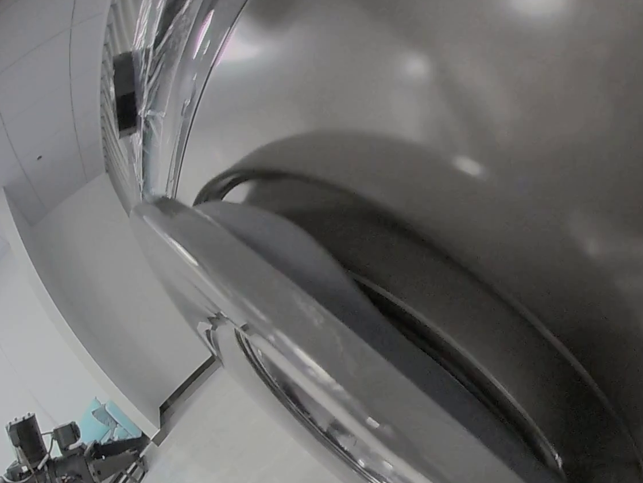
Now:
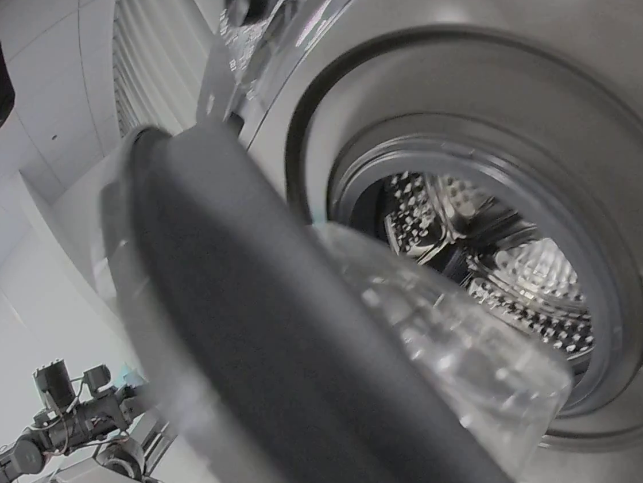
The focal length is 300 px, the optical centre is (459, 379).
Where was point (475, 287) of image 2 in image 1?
hidden
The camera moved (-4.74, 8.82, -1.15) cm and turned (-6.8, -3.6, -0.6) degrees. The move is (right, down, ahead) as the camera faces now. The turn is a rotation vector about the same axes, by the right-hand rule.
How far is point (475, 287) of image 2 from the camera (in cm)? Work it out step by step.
Match in image 1: hidden, so can't triangulate
Depth ≈ 62.9 cm
